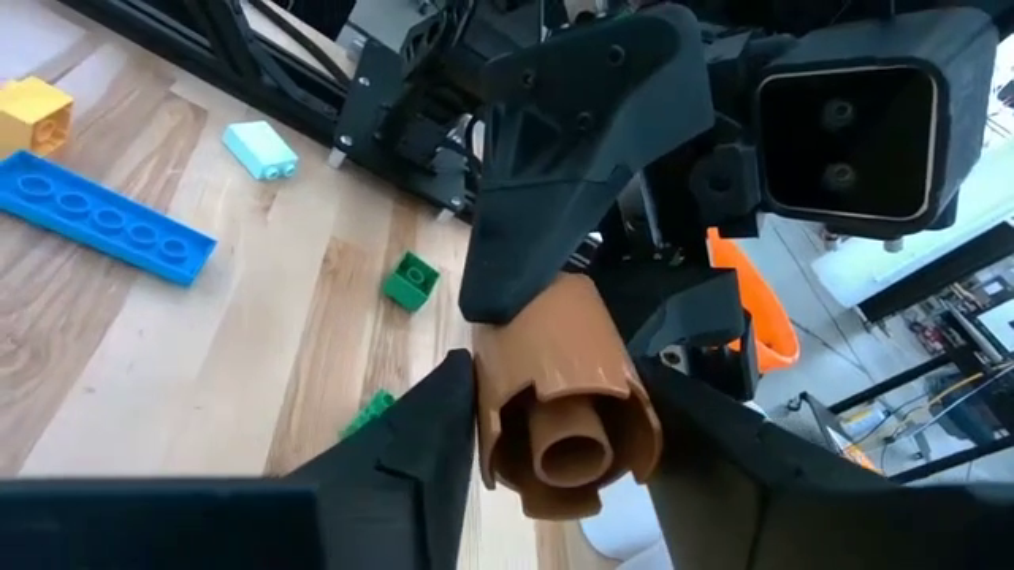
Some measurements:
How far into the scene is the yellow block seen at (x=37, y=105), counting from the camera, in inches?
The distance from the camera to the yellow block seen at (x=37, y=105) is 10.1 in.
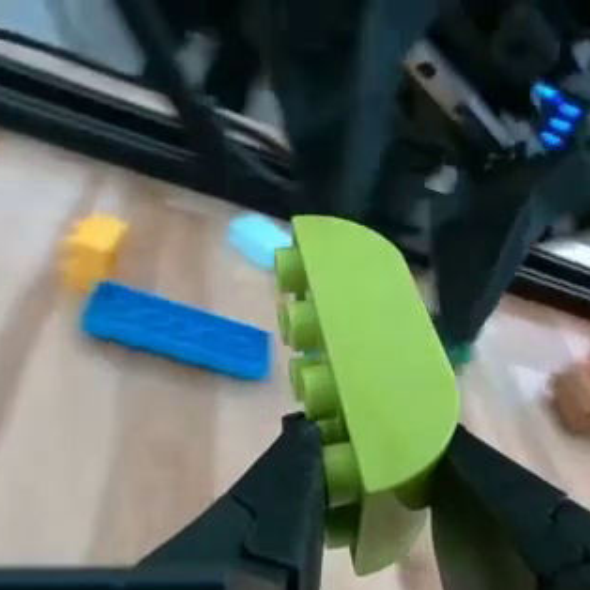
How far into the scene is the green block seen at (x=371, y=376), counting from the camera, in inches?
The distance from the camera to the green block seen at (x=371, y=376) is 3.9 in.
